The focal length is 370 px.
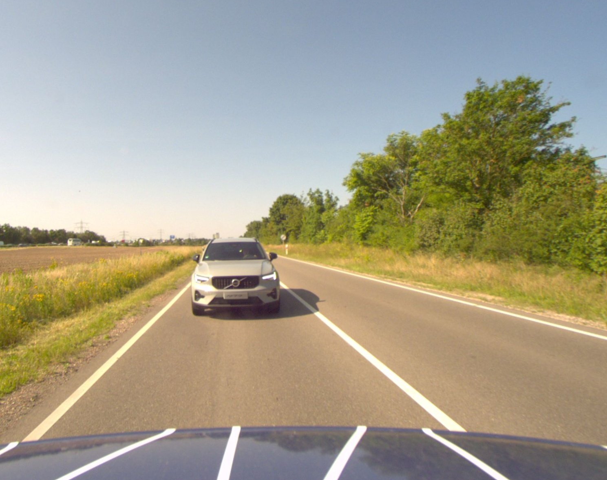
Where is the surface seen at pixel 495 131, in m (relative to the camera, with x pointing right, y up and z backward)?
(7.43, 4.34, -16.60)

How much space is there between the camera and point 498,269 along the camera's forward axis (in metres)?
14.1

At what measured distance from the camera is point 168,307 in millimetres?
9090

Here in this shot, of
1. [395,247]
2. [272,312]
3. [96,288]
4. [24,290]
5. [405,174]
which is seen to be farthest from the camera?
[405,174]

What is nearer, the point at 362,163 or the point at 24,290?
the point at 24,290

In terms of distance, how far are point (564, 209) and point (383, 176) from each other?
1729cm

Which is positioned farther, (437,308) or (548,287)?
(548,287)

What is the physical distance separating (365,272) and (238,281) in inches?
486

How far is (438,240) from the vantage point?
18.4 meters

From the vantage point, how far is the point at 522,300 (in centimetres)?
1022

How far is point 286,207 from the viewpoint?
54.2 metres

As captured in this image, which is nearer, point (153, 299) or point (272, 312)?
point (272, 312)

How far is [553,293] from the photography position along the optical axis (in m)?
10.7

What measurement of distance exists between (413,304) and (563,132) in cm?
1159

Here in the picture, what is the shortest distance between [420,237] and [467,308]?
9.56 metres

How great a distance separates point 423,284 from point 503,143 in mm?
7030

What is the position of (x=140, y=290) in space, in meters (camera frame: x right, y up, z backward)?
(-6.18, -1.90, -13.02)

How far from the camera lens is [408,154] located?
2906 centimetres

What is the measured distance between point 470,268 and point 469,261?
0.79 meters

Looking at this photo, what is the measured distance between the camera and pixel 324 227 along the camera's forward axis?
4040 centimetres

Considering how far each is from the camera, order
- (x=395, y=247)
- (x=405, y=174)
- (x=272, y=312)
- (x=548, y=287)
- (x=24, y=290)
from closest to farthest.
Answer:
1. (x=272, y=312)
2. (x=24, y=290)
3. (x=548, y=287)
4. (x=395, y=247)
5. (x=405, y=174)

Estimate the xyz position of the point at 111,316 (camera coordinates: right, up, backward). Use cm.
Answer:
(-438, -174, -773)

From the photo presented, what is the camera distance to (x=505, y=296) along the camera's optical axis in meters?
10.8
